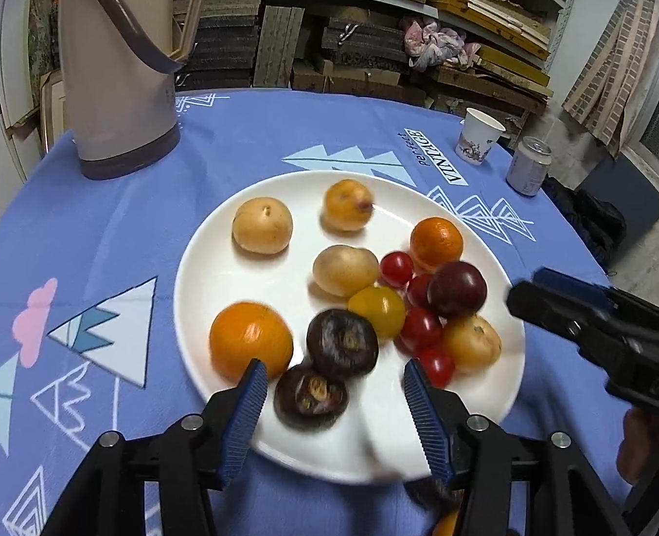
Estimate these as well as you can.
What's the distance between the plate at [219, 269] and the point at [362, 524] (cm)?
19.7 centimeters.
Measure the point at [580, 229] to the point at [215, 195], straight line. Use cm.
120.0 centimeters.
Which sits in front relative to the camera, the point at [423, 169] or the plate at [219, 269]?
The plate at [219, 269].
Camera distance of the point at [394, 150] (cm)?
41.7 centimeters.
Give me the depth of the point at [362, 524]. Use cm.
12.6 centimeters.
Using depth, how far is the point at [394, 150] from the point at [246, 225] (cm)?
29.7 centimeters.
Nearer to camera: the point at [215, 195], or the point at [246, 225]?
The point at [246, 225].
